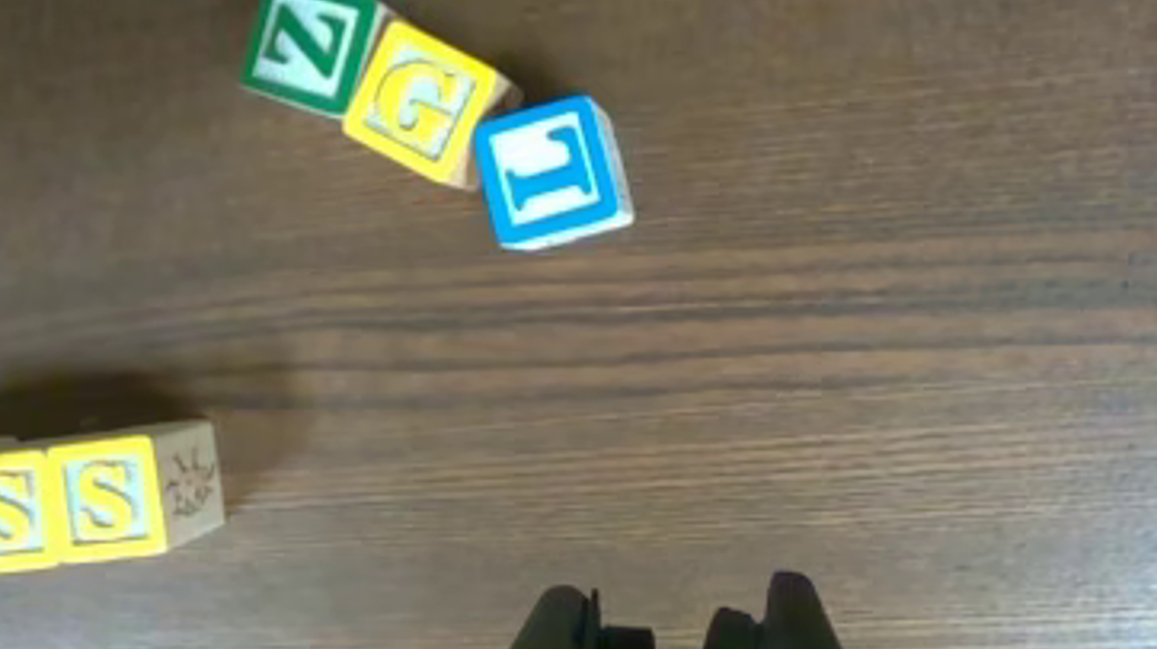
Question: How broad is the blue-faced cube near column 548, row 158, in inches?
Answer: The breadth of the blue-faced cube near column 548, row 158 is about 1.3 in.

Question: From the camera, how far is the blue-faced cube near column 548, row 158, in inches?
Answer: In this image, the depth of the blue-faced cube near column 548, row 158 is roughly 9.7 in.

